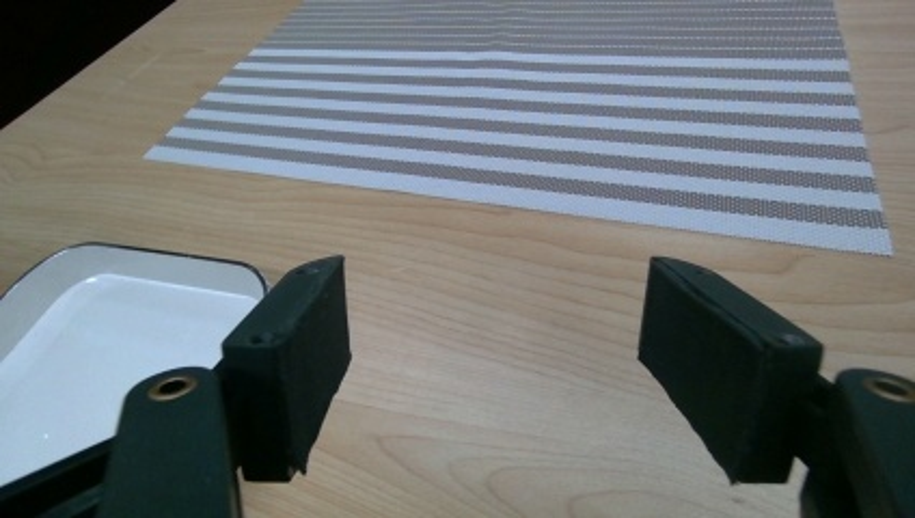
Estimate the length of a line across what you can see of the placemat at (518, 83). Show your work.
Physical size ~ 44.6 cm
Edge pixels: (255, 49), (860, 129)
Apparent size = sqrt((860 - 255)**2 + (129 - 49)**2) = 610 px
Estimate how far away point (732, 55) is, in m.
0.298
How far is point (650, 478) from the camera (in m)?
0.163
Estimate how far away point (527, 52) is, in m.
0.341
